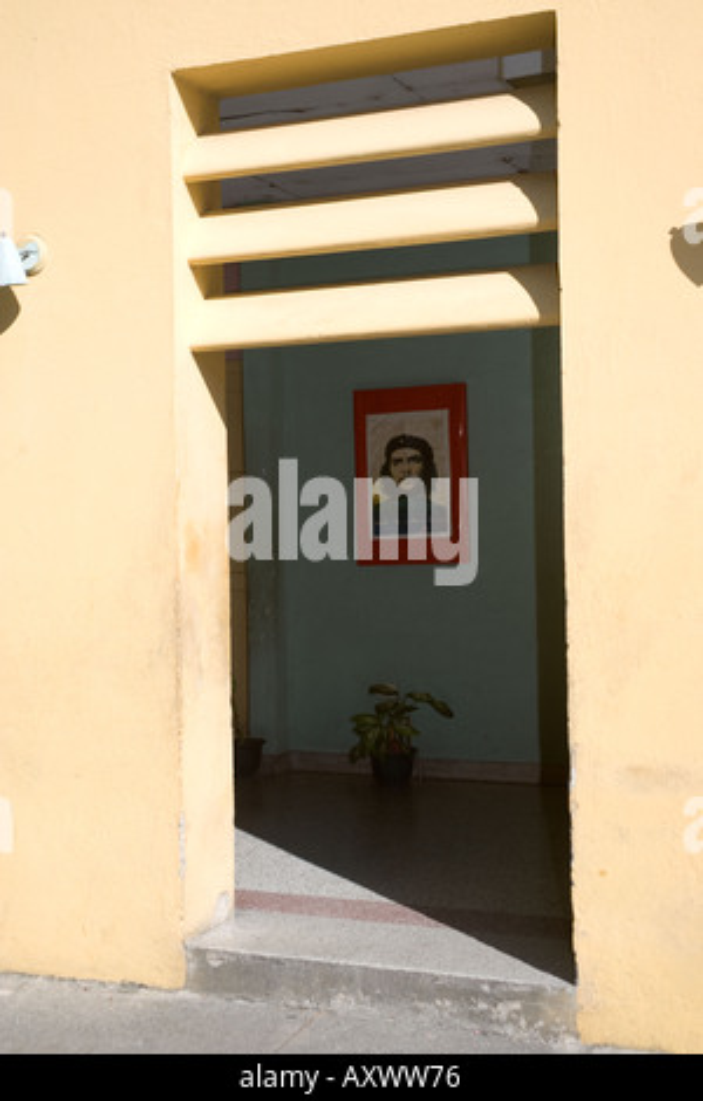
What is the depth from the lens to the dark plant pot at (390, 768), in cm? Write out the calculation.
Opposite edges: (370, 763), (414, 763)
True size across the view ≈ 26.4 cm
Apparent size = 414 − 370 = 44 px
Focal length ≈ 1300 px
Depth = focal length × true size / apparent size = 1300 × 26.4 / 44 = 780.0 cm
